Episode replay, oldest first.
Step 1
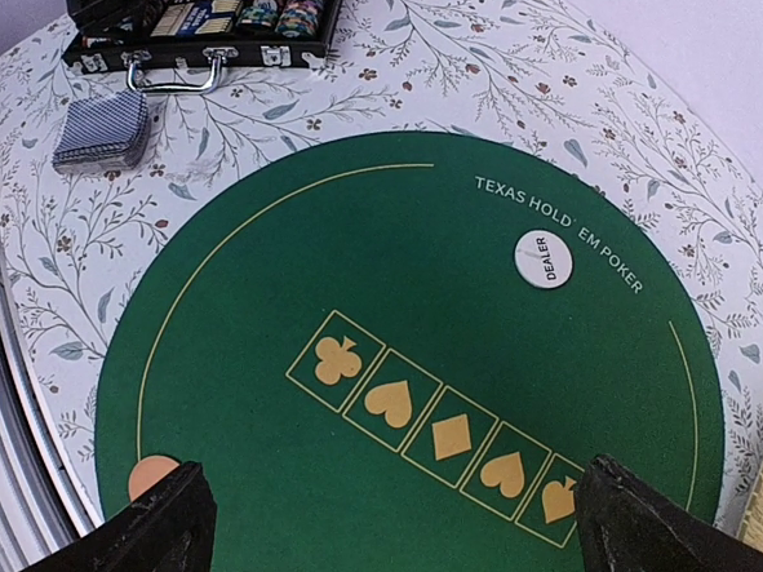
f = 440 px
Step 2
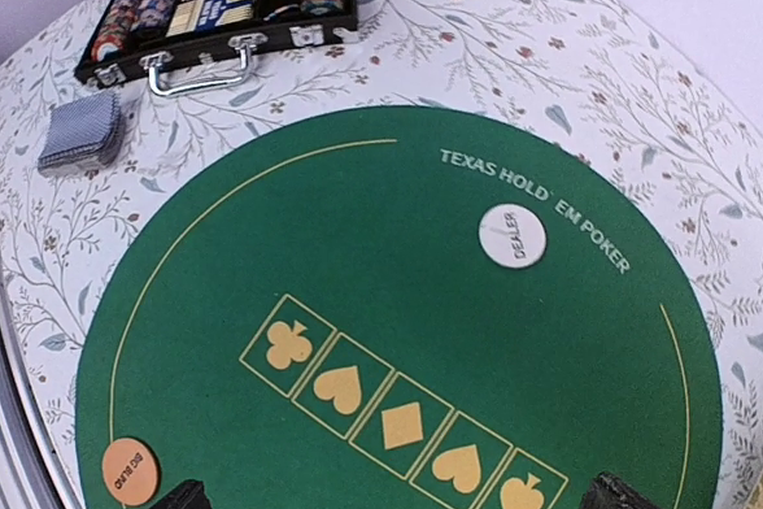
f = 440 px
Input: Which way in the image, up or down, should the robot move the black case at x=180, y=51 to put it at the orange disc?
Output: Down.
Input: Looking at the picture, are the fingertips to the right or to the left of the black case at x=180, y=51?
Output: Right.
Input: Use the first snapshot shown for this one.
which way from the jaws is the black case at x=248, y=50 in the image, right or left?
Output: Left.
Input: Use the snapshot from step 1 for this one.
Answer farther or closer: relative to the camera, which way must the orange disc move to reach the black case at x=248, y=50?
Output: Farther.
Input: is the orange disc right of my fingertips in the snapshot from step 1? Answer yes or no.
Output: No.
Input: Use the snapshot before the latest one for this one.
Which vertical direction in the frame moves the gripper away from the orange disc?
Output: Up.
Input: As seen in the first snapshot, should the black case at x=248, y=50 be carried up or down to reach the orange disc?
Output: Down.
